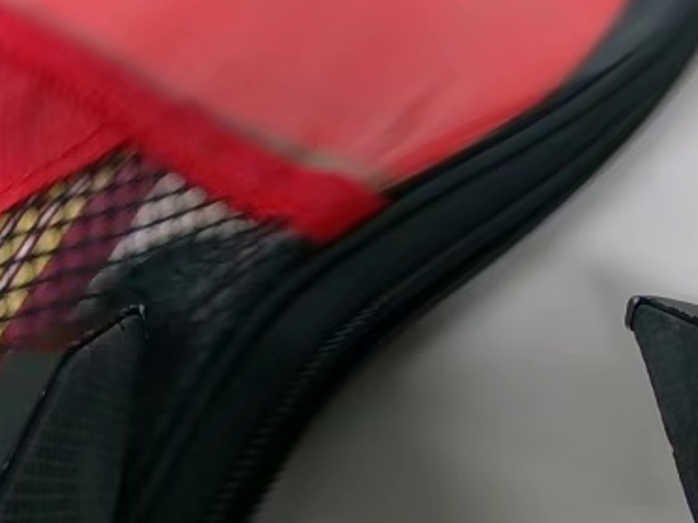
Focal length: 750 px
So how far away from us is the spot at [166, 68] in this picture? about 12.8 cm
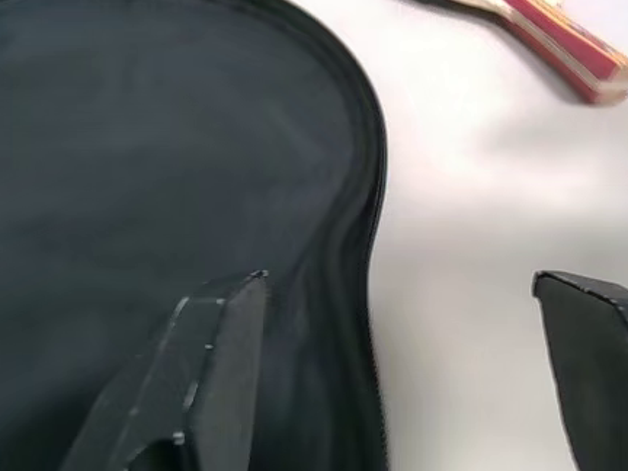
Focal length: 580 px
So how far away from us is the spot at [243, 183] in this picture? about 19.3 cm
